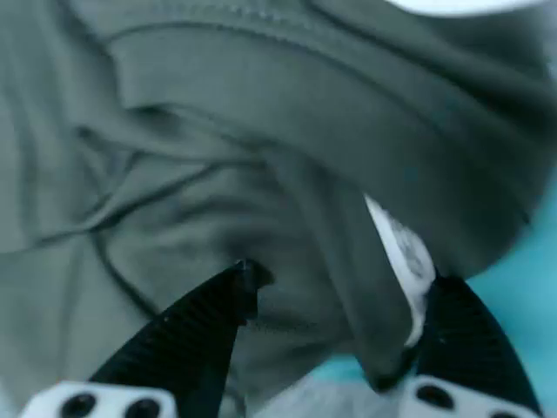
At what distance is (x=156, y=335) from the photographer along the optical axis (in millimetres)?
94

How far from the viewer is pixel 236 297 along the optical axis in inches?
4.61

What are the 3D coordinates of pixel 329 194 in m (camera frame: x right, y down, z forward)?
(0.019, -0.003, 0.122)

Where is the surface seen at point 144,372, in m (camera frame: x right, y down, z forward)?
(-0.026, 0.035, 0.084)

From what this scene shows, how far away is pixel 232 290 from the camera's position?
11.7 cm

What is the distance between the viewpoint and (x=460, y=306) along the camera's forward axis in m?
0.10

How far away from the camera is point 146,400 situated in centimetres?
7.3

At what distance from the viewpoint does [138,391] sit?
0.07m

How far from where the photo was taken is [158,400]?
2.86 inches

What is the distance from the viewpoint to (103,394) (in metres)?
0.07

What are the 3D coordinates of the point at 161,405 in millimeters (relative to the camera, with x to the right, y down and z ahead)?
(-20, 36, 72)

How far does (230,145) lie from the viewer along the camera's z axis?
4.92 inches
